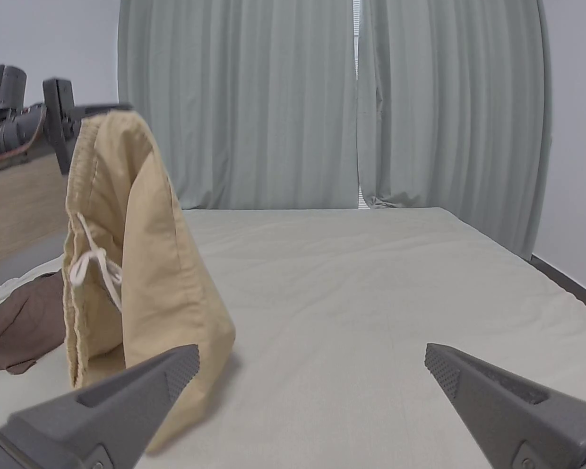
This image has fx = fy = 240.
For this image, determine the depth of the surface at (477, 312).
48 centimetres.

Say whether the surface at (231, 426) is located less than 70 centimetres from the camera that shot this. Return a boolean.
True

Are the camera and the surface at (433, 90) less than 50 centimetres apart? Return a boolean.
False

